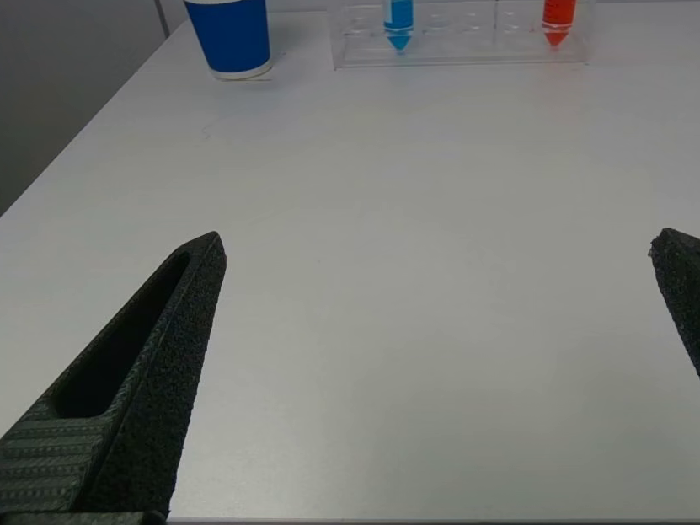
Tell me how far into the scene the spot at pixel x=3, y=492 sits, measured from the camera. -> 7cm
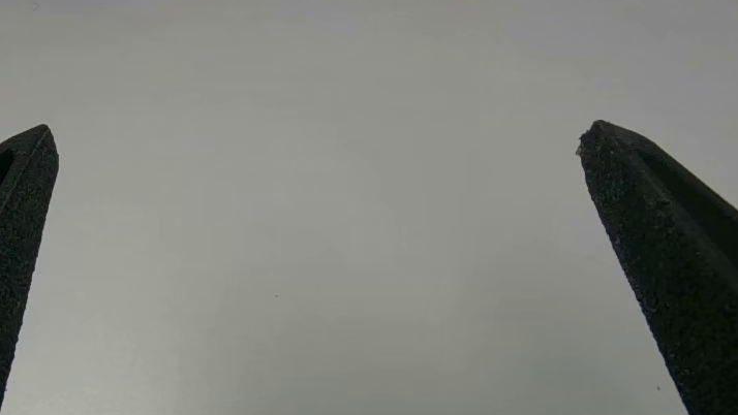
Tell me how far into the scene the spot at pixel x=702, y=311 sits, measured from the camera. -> 9cm
